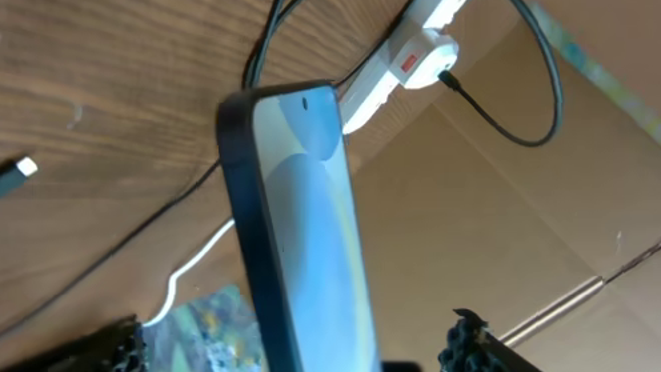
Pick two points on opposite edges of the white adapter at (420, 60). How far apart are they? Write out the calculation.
True size ≈ 5.6 cm
Endpoints: (390, 37), (438, 73)
Size in the image = √((438 - 390)² + (73 - 37)²) = 60 px
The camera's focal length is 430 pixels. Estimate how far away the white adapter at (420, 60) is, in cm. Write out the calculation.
Depth = focal length · true size / size in the image = 430 · 5.6 / 60 = 40.1 cm
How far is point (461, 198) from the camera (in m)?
0.85
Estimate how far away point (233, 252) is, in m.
0.75
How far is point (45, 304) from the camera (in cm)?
39.6
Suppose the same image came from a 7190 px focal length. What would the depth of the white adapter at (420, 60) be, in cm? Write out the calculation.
Depth = focal length · true size / size in the image = 7190 · 5.6 / 60 = 671.1 cm
